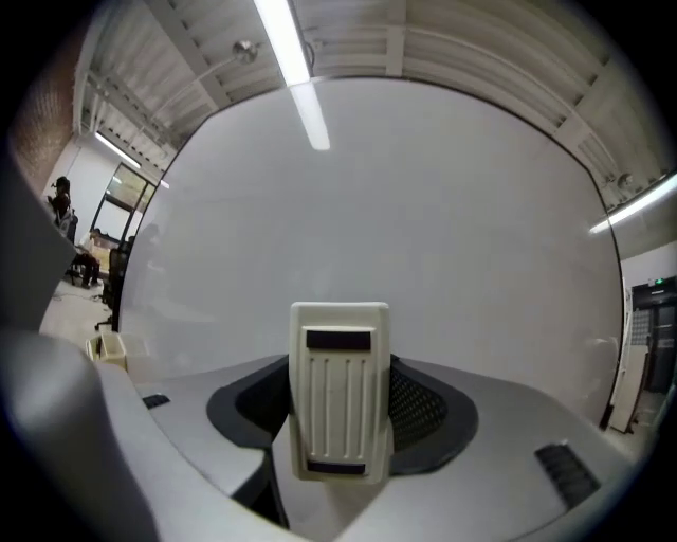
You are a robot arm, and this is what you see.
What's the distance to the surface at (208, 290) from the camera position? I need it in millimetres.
Somewhere near 143 millimetres.
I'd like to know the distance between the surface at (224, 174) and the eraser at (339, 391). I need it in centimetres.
Estimated: 29.2 centimetres.
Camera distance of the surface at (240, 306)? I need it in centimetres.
Depth: 13.2 centimetres.
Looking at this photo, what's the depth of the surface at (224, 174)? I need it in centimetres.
Approximately 18.5 centimetres.
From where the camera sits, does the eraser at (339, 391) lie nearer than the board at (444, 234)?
Yep.
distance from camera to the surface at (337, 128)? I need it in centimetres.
About 16.4 centimetres.
